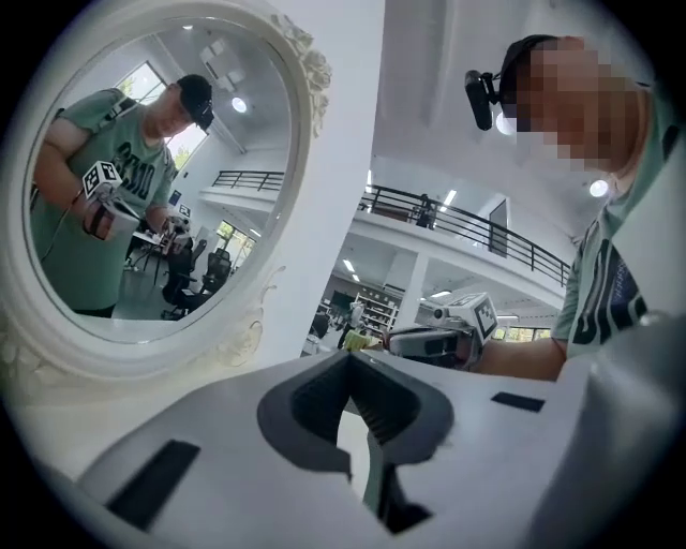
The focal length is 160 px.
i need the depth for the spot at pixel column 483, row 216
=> Looks like 377.4 centimeters.
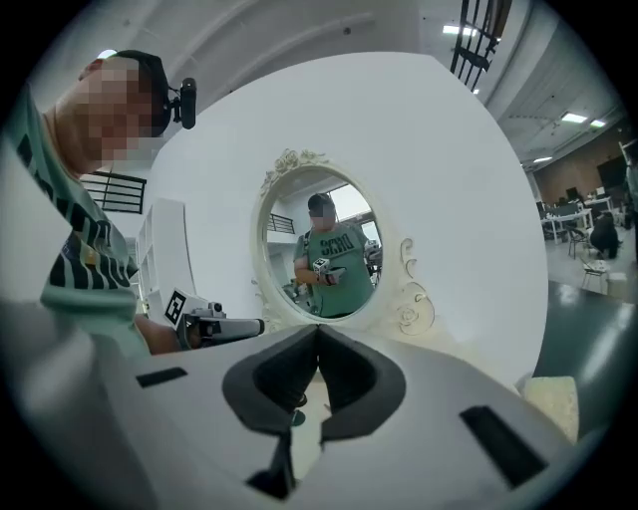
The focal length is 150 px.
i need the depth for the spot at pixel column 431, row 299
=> Looks like 37.5 centimeters.
